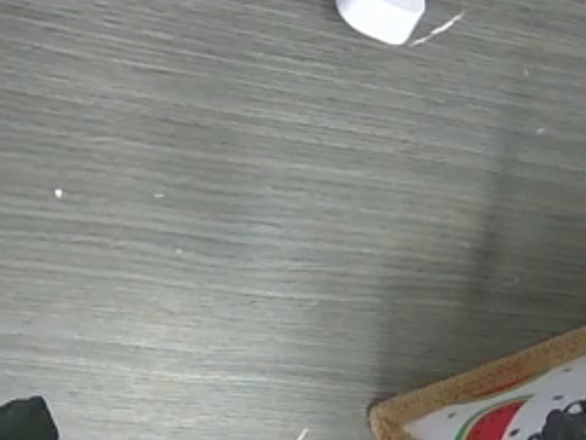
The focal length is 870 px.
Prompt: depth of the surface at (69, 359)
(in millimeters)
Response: 334 mm

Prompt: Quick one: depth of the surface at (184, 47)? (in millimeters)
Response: 333 mm

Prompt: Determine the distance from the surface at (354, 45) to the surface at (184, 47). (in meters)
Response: 0.066 m

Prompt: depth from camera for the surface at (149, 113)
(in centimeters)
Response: 33.2 cm

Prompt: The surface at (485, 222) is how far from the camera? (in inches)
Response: 14.5 in

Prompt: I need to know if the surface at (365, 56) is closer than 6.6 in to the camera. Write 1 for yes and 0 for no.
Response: 0

